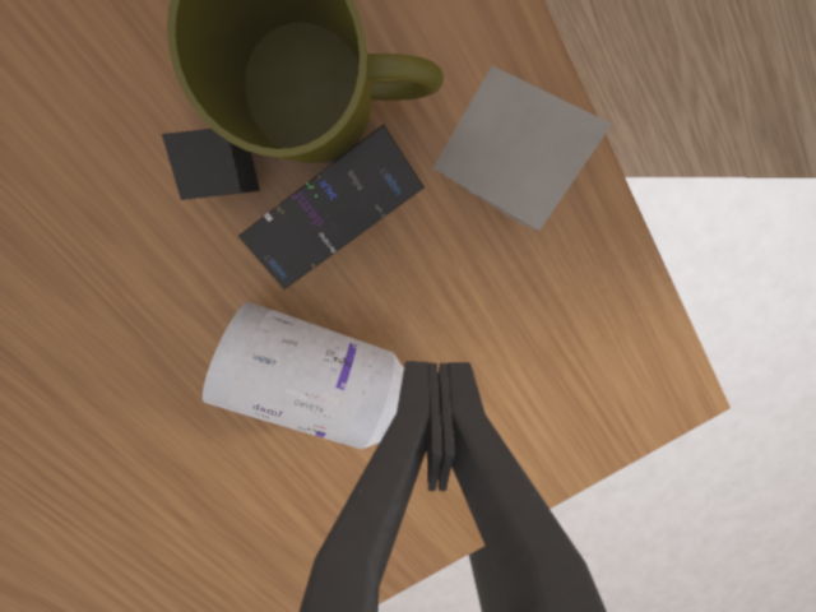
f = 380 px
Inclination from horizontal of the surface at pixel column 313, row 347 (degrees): 62
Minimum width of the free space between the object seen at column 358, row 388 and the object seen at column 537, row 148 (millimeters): 117
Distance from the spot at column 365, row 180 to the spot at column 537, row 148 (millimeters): 108
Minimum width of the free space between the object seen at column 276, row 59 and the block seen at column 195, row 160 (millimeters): 6
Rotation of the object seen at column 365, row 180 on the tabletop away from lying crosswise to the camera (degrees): 35
